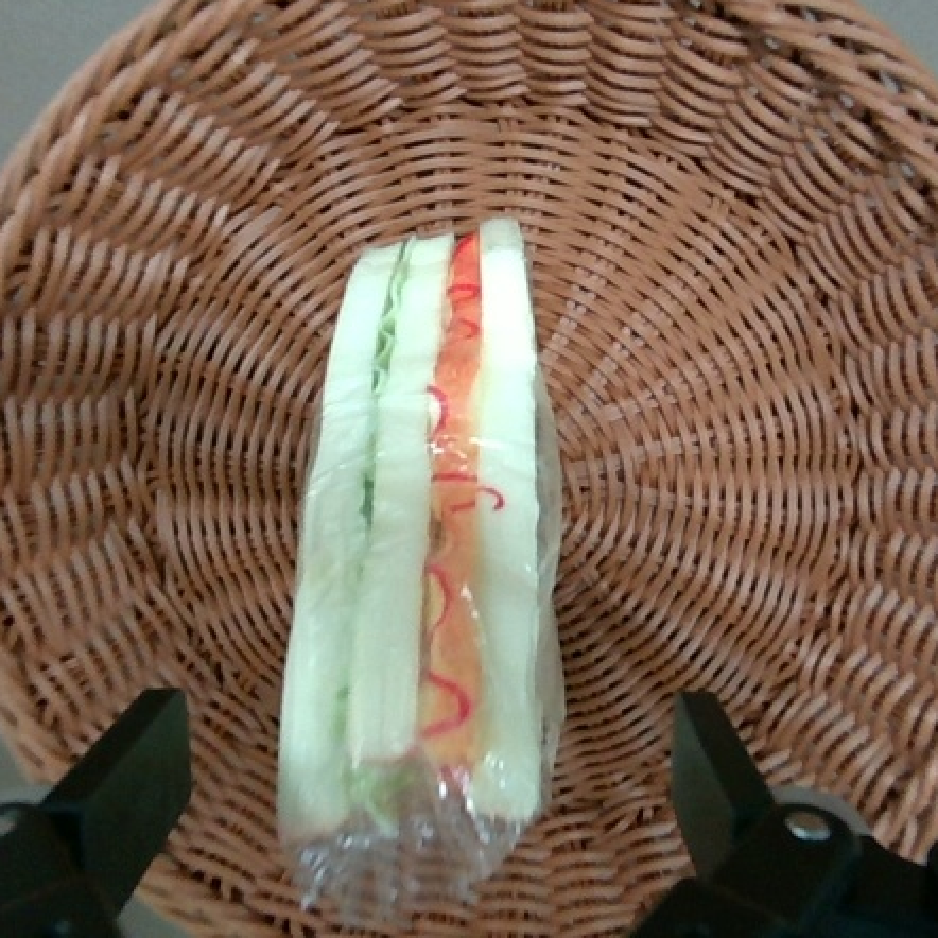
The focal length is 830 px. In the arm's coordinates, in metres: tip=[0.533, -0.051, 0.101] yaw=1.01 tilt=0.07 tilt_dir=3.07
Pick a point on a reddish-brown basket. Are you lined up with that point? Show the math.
Reddish-brown basket: at (832, 302)
Going straight down, the gripper lands at: (437, 703)
Error right in the image ≈ 0.109 m
Error up in the image ≈ 0.082 m
Image right, in the arm's axes = (cos(yaw), sin(yaw)) = (cos(1.01), sin(1.01)) = (0.532, 0.847)
Image up, in the arm's axes = (-sin(yaw), cos(yaw)) = (-0.847, 0.532)
Move = error right · image right + error up · image up = 0.109 · (0.532, 0.847) + 0.082 · (-0.847, 0.532) = (-0.011, 0.136) m
Target = tip + move = (0.533, -0.051) + (-0.011, 0.136) = (0.522, 0.085) m
Distance to move = √((-0.011)² + 0.136²) = 0.136 m
Lined up (within 0.02 m)? 0.136 ≥ 0.02, so no
